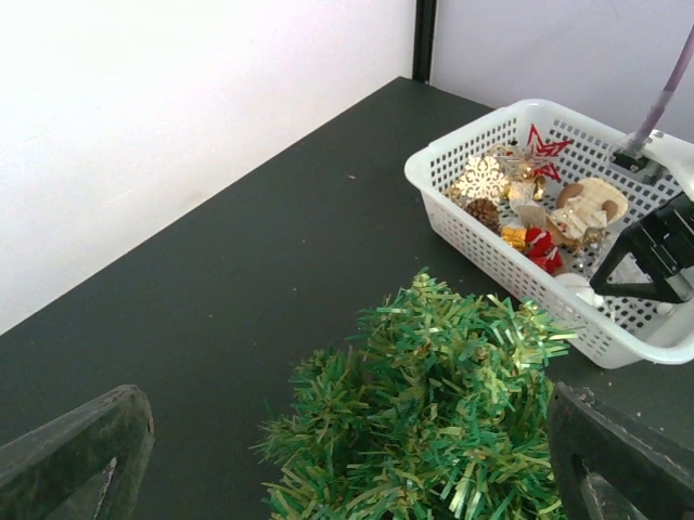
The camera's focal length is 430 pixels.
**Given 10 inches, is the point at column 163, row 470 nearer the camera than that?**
no

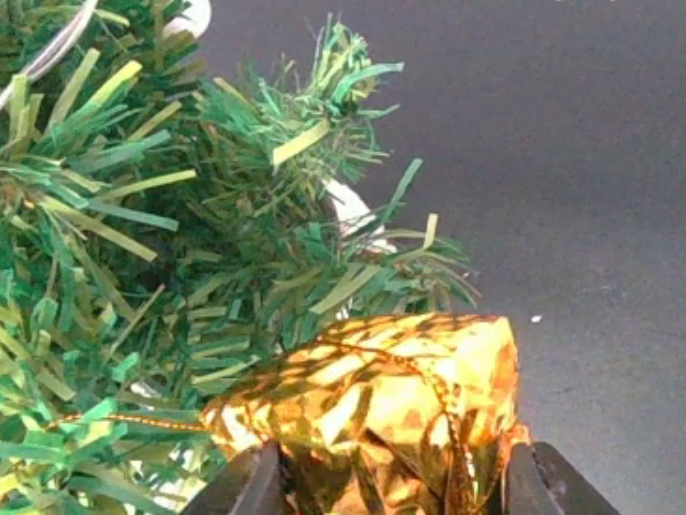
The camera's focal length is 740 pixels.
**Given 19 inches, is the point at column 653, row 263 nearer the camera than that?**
yes

